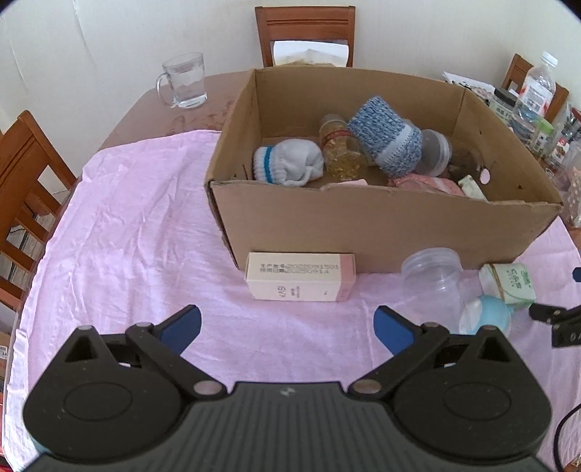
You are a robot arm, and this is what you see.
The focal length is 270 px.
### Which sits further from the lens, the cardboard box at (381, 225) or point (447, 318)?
point (447, 318)

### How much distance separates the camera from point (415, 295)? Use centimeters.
around 21.4 cm

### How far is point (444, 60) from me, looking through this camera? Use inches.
around 34.5 in

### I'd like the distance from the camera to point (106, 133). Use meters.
around 1.117 m

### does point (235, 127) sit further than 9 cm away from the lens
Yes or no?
yes

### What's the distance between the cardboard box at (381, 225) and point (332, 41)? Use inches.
around 41.0 in

